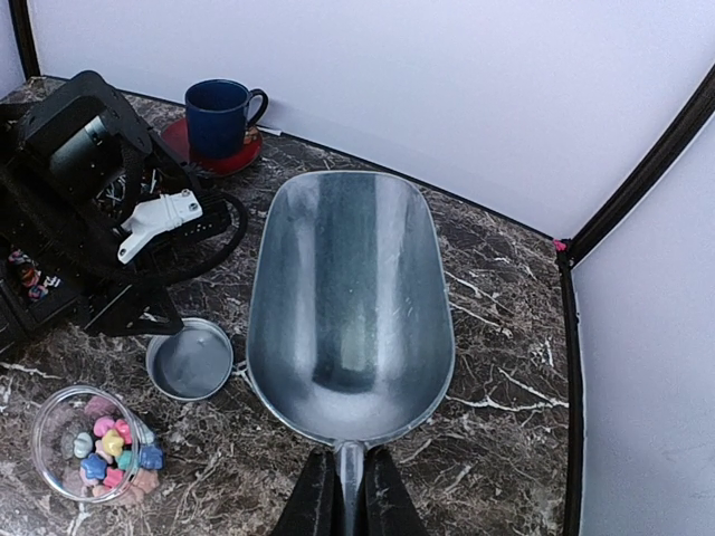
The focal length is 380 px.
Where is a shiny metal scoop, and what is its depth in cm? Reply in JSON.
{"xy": [351, 343], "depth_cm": 11.8}
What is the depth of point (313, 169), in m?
0.546
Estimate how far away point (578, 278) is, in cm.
60.7
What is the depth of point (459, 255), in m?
0.517
